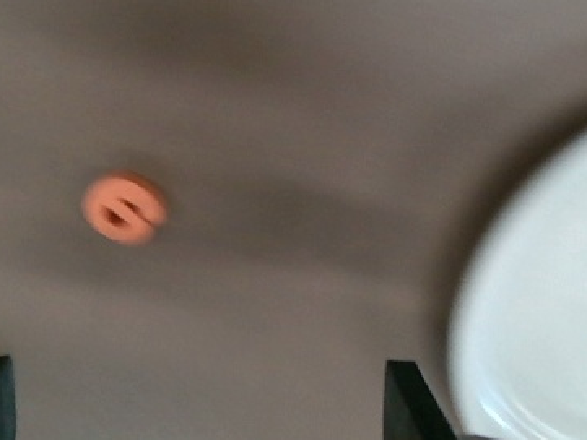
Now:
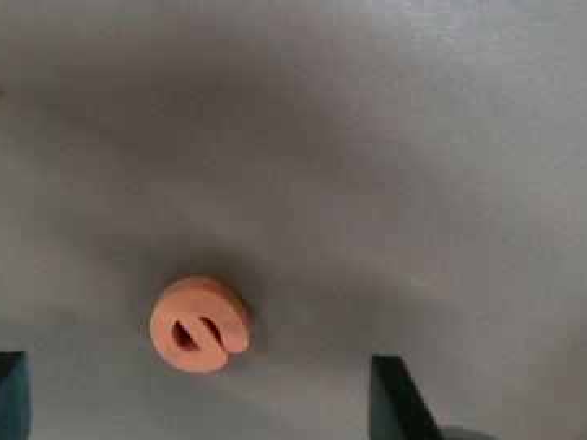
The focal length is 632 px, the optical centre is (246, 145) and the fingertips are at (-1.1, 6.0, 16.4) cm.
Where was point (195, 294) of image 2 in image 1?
[118, 186]
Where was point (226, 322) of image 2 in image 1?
[143, 201]
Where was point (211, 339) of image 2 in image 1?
[137, 218]
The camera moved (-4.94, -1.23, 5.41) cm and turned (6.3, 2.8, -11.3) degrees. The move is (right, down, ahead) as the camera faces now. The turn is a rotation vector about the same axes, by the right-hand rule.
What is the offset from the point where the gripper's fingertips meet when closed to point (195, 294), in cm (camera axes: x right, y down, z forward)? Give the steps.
Same point in image 1: (118, 186)
Lens distortion: small
With the camera's turn undone = (118, 186) rotated by (-6.3, -2.8, 11.3) degrees = (71, 227)
Parallax in x = 71 - 195 = -124 px
Pixels from centre = 71 - 246 = -175 px
Depth = (focal length * move right - pixels from centre * move ahead) / parallax = (632 * (-4.94) - (-175) * 5.41) / (-124) = (-3122.08 - (-946.75)) / (-124) = -2175.33 / (-124) = 17.5 cm
Right of the camera = (x - centre x) * depth / focal length = (195 - 246) * 17.5 / 632 = -1.4 cm
Down from the camera = (y - centre y) * depth / focal length = (294 - 145) * 17.5 / 632 = 4.1 cm
Offset = (right, down, depth) - fingertips = (-1.4, 4.1, 17.5) - (-1.1, 6.0, 16.4) = (-0.3, -1.9, 1.1) cm
Is that point where the fingertips would close? maybe
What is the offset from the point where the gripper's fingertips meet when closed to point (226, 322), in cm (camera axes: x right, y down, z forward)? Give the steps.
Same point in image 1: (143, 201)
Lens distortion: small
With the camera's turn undone = (143, 201) rotated by (-6.3, -2.8, 11.3) degrees = (93, 247)
Parallax in x = 93 - 226 = -133 px
Pixels from centre = 93 - 246 = -153 px
Depth = (focal length * move right - pixels from centre * move ahead) / parallax = (632 * (-4.94) - (-153) * 5.41) / (-133) = (-3122.08 - (-827.73)) / (-133) = -2294.35 / (-133) = 17.3 cm
Right of the camera = (x - centre x) * depth / focal length = (226 - 246) * 17.3 / 632 = -0.5 cm
Down from the camera = (y - centre y) * depth / focal length = (322 - 145) * 17.3 / 632 = 4.8 cm
Offset = (right, down, depth) - fingertips = (-0.5, 4.8, 17.3) - (-1.1, 6.0, 16.4) = (0.6, -1.2, 0.9) cm
Is that point where the fingertips would close? maybe
